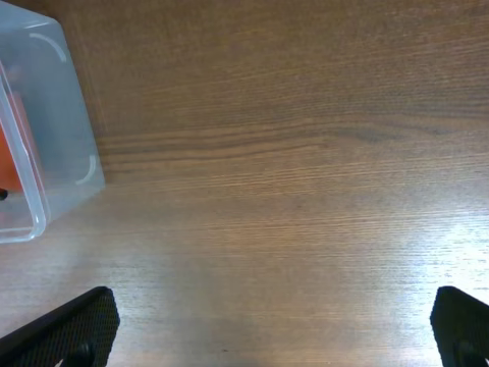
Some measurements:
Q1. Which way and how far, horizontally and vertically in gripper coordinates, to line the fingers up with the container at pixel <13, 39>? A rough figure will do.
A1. 8 in to the left, then 3 in up

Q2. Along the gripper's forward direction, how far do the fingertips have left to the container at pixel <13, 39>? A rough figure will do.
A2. 8 in

